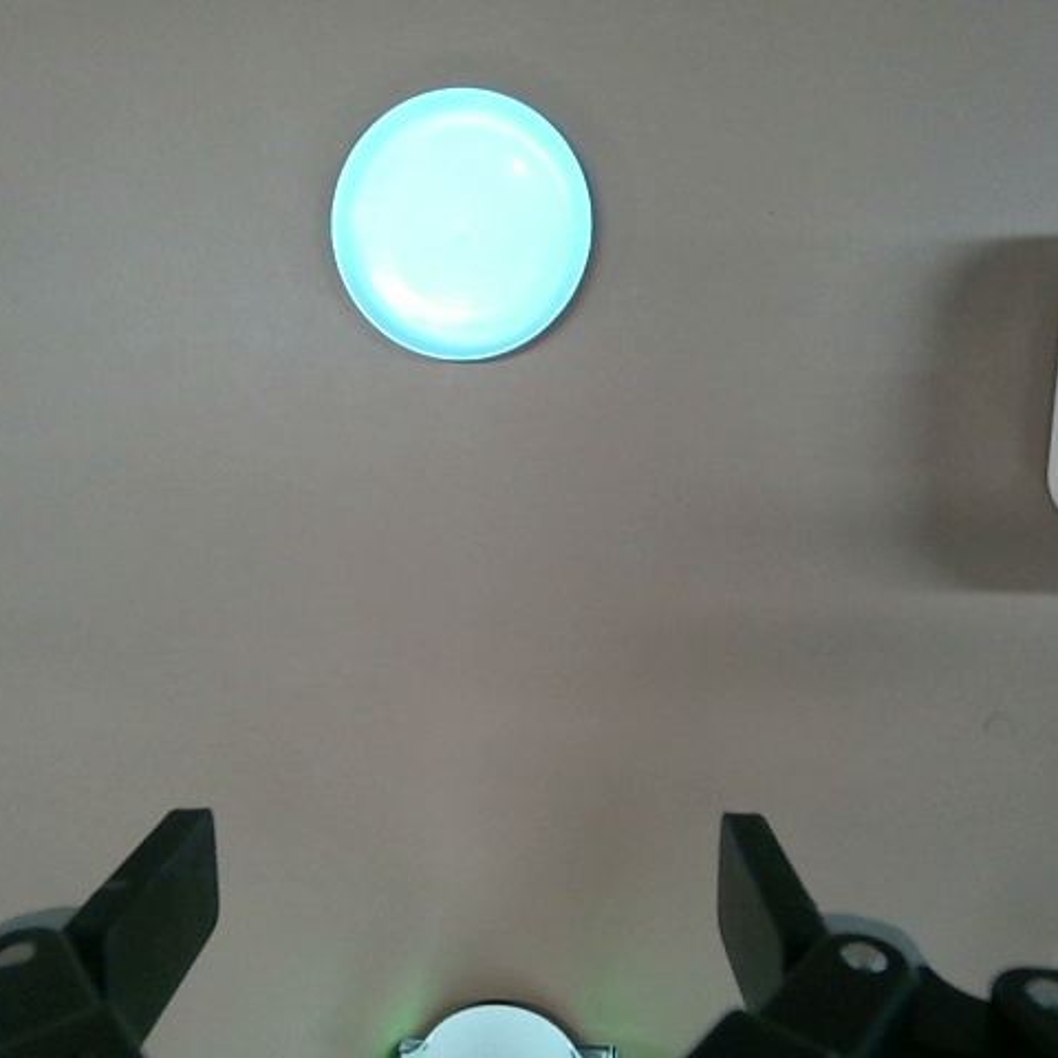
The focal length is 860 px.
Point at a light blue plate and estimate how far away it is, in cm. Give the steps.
Position in the image: (461, 203)
Endpoints: (368, 130), (555, 317)
Apparent size = sqrt((555 - 368)**2 + (317 - 130)**2) = 264 px
Real size ~ 18.5 cm
Depth = focal length * real size / apparent size = 860 * 18.5 / 264 = 60.3 cm
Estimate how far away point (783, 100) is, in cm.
59.4
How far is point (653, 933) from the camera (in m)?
0.708
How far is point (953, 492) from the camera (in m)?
0.634
